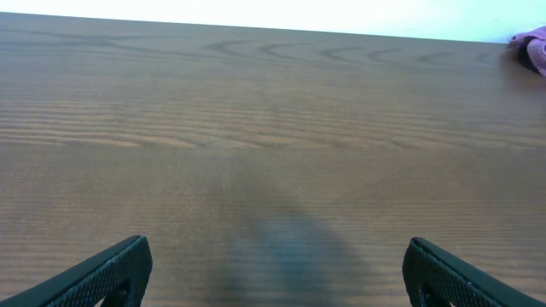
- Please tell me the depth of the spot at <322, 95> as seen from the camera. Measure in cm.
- 41.4 centimeters.
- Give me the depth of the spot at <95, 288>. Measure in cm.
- 6.8 centimeters.
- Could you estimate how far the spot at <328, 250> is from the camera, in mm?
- 243 millimeters.
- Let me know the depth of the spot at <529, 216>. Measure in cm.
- 29.1 centimeters.
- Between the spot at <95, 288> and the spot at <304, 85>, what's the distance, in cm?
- 39.9 centimeters.
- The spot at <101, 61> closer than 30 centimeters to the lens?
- Nope.
